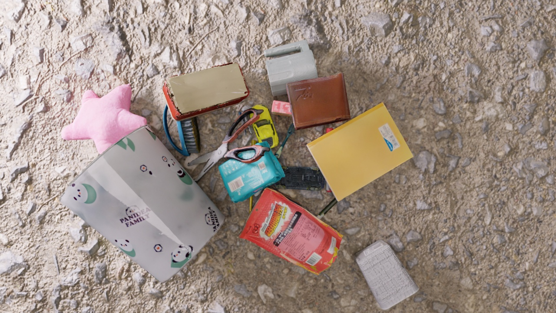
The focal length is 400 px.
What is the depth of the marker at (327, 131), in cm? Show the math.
Edges: (329, 127), (327, 192)
Real size parallel to the image plane ≈ 14.8 cm
Size in the image = sqrt((329 - 327)^2 + (192 - 127)^2) = 65 px
Distance = focal length * real size / size in the image = 400 * 14.8 / 65 = 91.1 cm
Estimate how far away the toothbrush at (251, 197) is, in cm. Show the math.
Edges: (253, 139), (250, 212)
Real size parallel to the image plane ≈ 16.5 cm
Size in the image = sqrt((253 - 250)^2 + (212 - 139)^2) = 73 px
Distance = focal length * real size / size in the image = 400 * 16.5 / 73 = 90.4 cm
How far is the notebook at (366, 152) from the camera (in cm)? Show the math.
Edges: (322, 174), (399, 131)
Real size parallel to the image plane ≈ 19.9 cm
Size in the image = sqrt((399 - 322)^2 + (174 - 131)^2) = 88 px
Distance = focal length * real size / size in the image = 400 * 19.9 / 88 = 90.5 cm
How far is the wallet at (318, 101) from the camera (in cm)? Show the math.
Edges: (290, 107), (347, 96)
Real size parallel to the image plane ≈ 11.9 cm
Size in the image = sqrt((347 - 290)^2 + (107 - 96)^2) = 58 px
Distance = focal length * real size / size in the image = 400 * 11.9 / 58 = 82.1 cm
